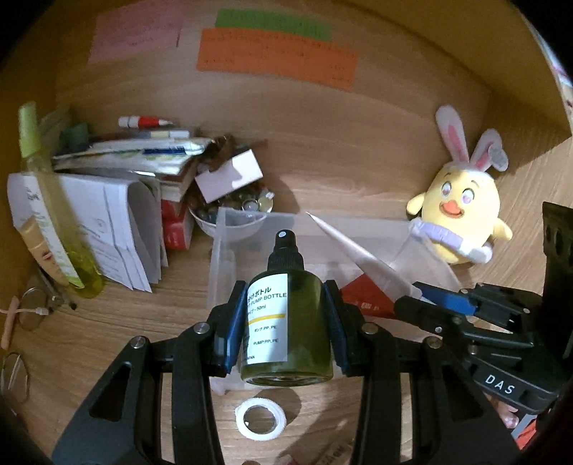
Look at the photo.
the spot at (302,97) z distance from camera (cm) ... 25.5
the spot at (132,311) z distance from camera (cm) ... 18.2
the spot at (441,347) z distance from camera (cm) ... 5.9
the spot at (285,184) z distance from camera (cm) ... 33.5
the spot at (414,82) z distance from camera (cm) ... 24.2
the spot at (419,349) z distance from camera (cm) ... 6.6
